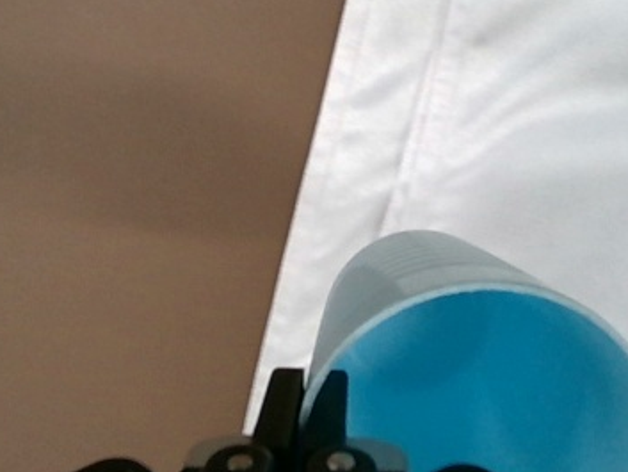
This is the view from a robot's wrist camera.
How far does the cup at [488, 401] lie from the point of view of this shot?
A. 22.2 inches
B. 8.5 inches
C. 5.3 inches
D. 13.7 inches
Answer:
B
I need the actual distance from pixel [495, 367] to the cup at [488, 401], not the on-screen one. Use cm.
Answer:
1.1 centimetres.
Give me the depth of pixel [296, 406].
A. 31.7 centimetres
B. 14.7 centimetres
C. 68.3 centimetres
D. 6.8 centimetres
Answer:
B
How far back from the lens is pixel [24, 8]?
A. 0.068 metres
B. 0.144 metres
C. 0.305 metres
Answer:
C
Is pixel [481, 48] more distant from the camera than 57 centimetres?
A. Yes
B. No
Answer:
B
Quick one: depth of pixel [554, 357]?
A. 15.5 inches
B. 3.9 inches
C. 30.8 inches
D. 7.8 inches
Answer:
D
